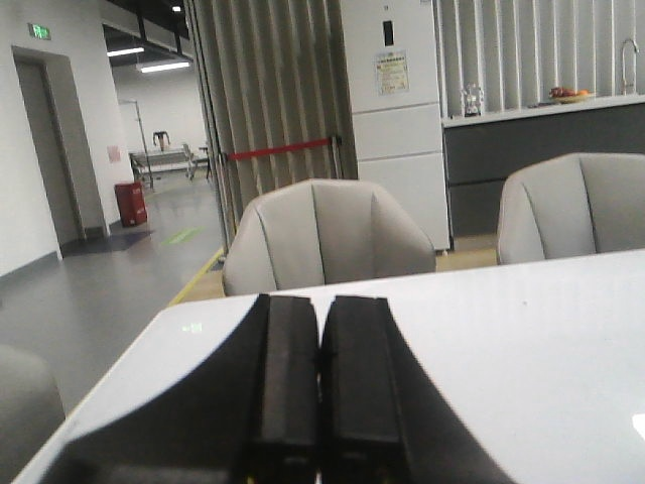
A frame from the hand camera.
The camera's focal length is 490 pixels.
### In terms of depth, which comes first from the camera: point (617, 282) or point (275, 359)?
Point (275, 359).

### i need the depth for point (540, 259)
~1.071 m.

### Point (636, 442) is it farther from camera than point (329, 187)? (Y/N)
N.

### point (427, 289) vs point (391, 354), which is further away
Point (427, 289).

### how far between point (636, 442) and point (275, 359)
~0.488 m.

